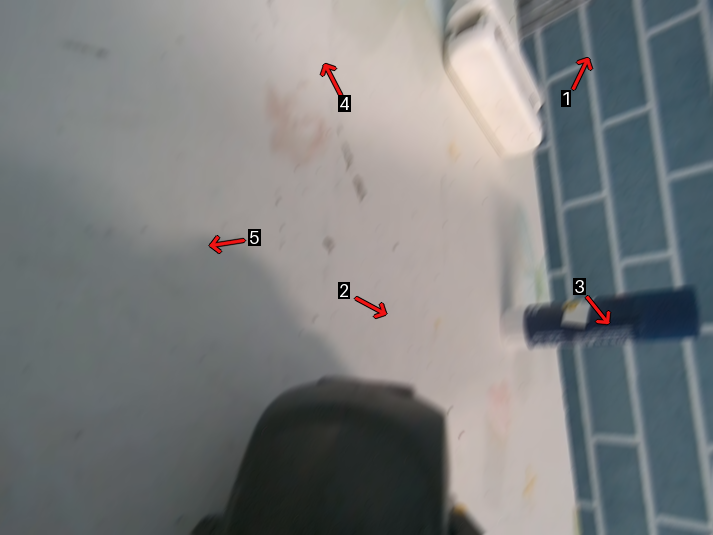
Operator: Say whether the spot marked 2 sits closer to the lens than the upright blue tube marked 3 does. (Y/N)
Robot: Y
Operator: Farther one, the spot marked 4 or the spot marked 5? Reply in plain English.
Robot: Farther: the spot marked 4
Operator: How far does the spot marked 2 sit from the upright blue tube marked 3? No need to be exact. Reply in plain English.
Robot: Approximately 6 inches.
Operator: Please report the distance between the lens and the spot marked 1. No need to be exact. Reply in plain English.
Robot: Roughly 17 inches.
